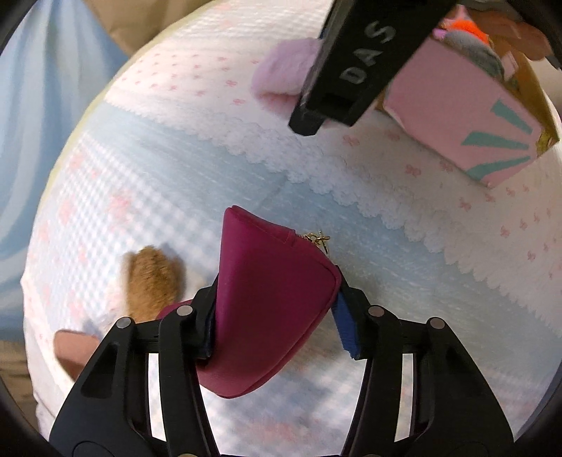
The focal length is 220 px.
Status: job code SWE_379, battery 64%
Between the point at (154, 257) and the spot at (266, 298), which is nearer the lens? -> the spot at (266, 298)
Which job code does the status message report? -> The job code is SWE_379.
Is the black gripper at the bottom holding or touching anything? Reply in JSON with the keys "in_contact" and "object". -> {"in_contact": true, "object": "shiny crimson faceted item"}
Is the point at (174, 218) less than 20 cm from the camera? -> yes
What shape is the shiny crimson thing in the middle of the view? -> It is an angular, faceted shape, rather like a cut gem with a pointed top and a rounded lower end.
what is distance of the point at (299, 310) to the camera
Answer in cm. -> about 8.2 cm
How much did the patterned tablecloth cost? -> Can't tell from the photo.
